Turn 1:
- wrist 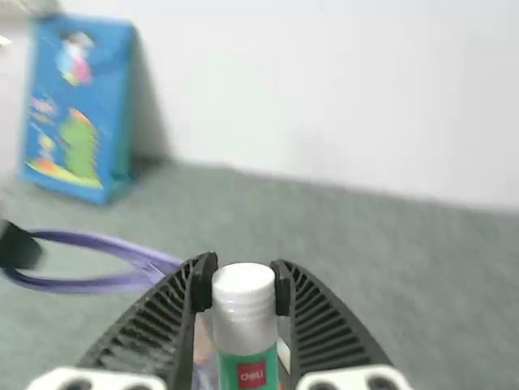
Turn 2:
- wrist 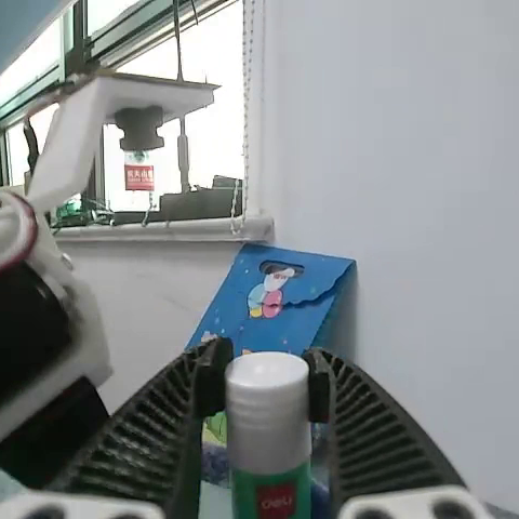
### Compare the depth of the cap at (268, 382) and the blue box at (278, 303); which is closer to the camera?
the cap

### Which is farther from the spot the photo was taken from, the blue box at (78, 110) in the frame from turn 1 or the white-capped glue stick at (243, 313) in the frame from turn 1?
the blue box

